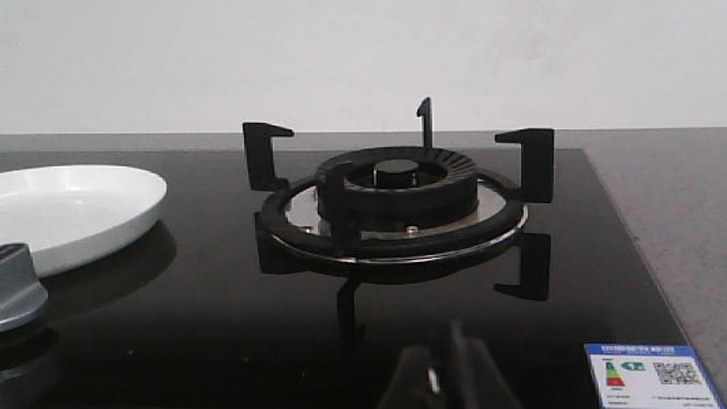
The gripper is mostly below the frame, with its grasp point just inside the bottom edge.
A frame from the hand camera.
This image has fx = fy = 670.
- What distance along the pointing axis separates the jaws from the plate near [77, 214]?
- 0.338 metres
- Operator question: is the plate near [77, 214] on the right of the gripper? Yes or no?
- no
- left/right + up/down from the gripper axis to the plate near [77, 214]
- 0.251 metres to the left; 0.095 metres down
